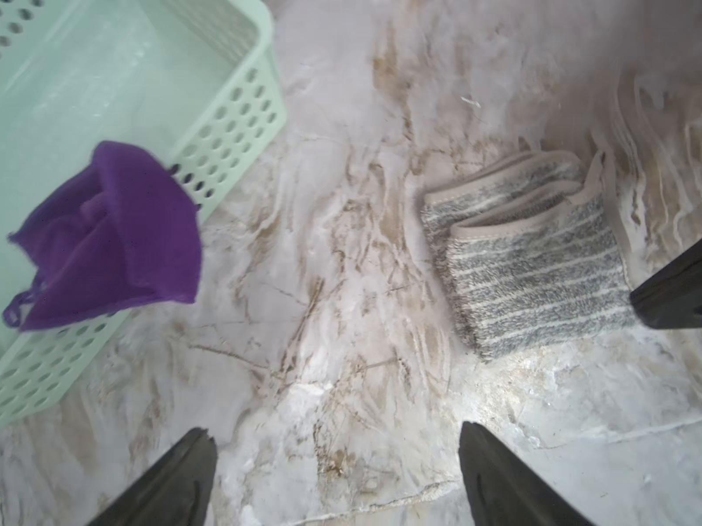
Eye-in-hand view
How much distance separates the camera from the surface at (242,141)? Reply in plain English. 21.2cm or so.
At what distance from the camera does the surface at (621,493) appear? Reply in plain English. Roughly 21.2cm from the viewpoint.
The surface at (316,361) — depth? Reply in plain English. 23.1cm from the camera.
